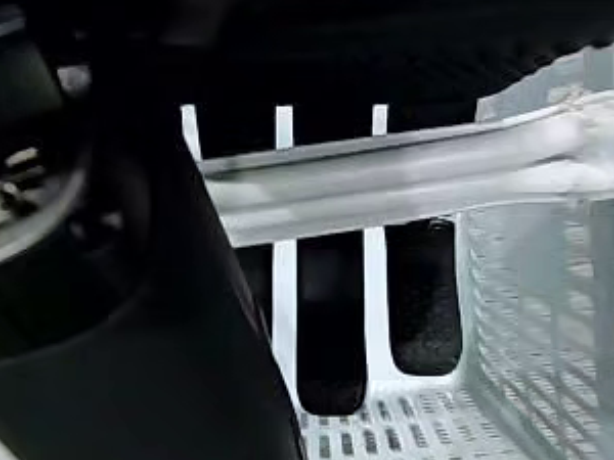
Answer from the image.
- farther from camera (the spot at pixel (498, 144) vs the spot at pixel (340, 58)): spot at pixel (498, 144)
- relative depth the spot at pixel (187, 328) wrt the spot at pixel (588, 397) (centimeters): -21
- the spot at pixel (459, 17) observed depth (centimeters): 6
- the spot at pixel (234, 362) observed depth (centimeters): 8
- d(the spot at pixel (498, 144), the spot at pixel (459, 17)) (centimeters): 5
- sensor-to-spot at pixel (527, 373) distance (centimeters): 35
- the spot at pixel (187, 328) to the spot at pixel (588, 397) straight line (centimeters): 26
